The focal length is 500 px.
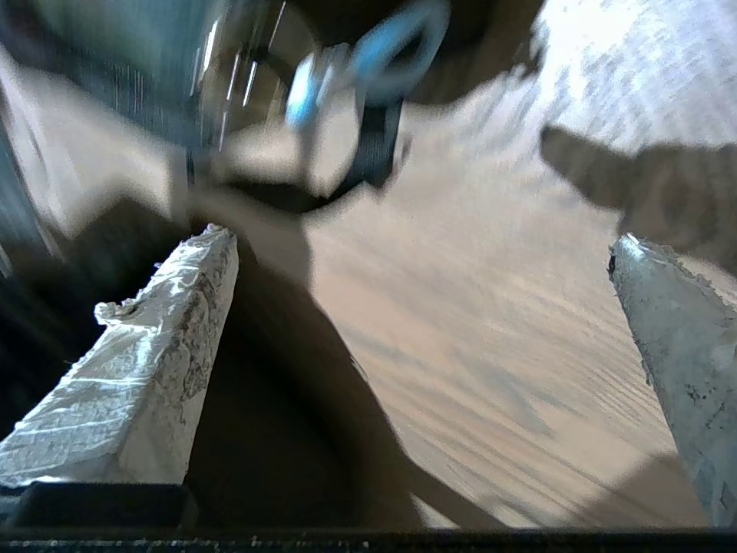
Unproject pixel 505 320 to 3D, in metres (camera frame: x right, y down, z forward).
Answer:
(0.094, 0.030, 0.335)

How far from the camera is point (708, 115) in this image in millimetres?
220

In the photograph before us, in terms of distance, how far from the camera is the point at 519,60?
0.833 ft

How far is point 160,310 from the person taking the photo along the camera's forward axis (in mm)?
91

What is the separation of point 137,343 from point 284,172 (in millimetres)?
314

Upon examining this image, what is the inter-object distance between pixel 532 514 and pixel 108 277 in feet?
1.30

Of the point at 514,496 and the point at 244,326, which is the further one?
the point at 244,326

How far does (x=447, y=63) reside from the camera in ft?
0.90

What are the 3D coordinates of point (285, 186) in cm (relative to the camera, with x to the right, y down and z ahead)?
(-6.5, -7.1, 39.0)

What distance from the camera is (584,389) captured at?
1.070ft

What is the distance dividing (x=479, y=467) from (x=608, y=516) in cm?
10.5

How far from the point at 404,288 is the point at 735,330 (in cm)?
28.9

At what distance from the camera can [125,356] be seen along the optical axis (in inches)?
3.18

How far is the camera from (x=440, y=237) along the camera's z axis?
0.33 meters

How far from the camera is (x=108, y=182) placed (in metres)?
0.53

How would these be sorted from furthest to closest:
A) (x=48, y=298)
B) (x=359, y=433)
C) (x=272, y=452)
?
(x=359, y=433), (x=272, y=452), (x=48, y=298)

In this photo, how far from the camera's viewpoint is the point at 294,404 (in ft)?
1.56

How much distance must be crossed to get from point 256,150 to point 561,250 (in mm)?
240

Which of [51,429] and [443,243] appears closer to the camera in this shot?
[51,429]

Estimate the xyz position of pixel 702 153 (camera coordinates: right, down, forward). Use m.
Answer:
(0.159, -0.059, 0.228)

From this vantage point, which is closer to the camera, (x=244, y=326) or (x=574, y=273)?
(x=574, y=273)

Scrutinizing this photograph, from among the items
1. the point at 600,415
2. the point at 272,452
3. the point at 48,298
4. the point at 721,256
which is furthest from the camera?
the point at 272,452

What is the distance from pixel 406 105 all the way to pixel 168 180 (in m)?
0.27
